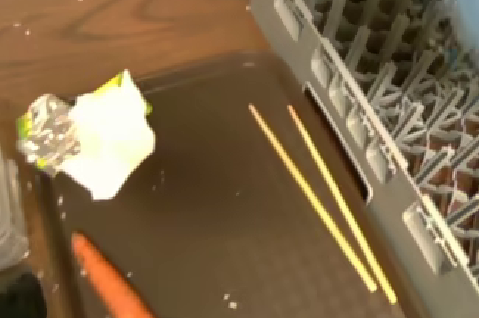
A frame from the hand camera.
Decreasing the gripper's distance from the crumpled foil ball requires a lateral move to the left.
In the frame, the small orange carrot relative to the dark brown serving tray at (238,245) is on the left.
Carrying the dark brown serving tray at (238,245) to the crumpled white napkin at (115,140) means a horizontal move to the left in the frame.
